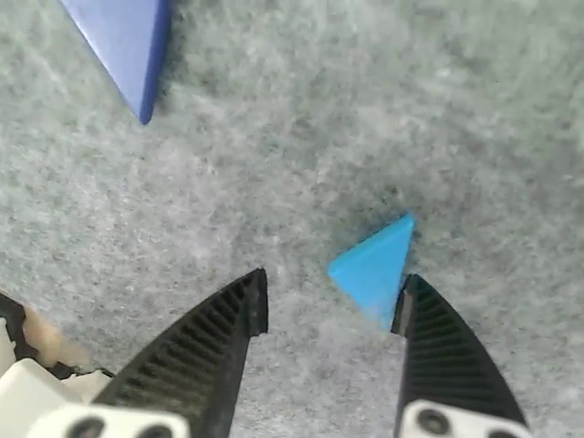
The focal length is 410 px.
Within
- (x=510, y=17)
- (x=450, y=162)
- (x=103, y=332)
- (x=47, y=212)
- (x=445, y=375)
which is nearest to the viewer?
(x=445, y=375)

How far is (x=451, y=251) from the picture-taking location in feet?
0.48

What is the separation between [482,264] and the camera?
0.480ft

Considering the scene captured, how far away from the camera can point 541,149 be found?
0.411ft

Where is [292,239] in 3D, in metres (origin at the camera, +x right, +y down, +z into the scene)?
(0.002, 0.009, 0.149)

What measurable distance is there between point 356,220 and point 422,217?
2.2cm

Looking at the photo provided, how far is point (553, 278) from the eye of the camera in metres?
0.15

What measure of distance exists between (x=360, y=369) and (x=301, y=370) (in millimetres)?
25

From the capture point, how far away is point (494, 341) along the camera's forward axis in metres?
0.16

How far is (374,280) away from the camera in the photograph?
0.14 meters

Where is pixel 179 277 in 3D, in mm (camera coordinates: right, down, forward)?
(-42, 25, 162)

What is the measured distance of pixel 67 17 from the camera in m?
0.12

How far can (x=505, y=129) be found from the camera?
0.405ft

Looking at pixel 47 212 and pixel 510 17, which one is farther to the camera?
pixel 47 212

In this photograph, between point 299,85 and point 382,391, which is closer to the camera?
point 299,85

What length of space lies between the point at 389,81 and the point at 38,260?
14.7 cm

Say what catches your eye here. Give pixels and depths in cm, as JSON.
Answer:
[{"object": "small light blue triangle", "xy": [375, 264], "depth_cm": 13.9}]

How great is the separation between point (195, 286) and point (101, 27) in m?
0.10
